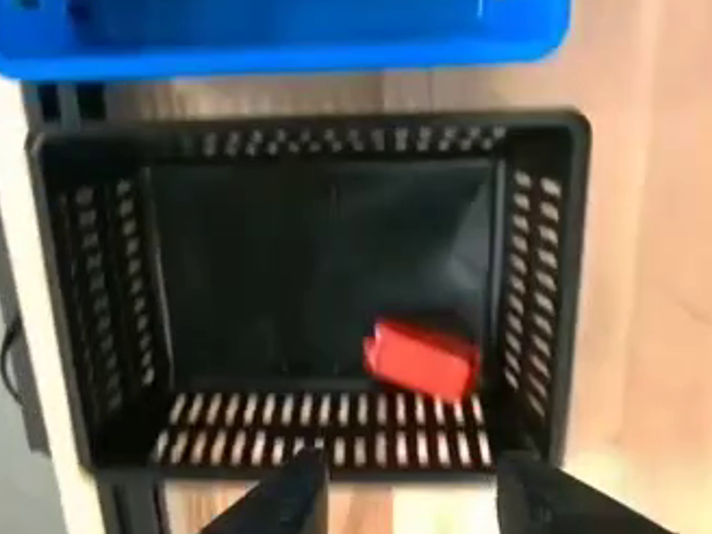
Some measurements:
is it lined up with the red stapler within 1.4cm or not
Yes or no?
no

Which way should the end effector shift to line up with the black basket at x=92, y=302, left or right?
left

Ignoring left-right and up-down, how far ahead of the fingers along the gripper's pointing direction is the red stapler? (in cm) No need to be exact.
13

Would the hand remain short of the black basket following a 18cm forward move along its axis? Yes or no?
no

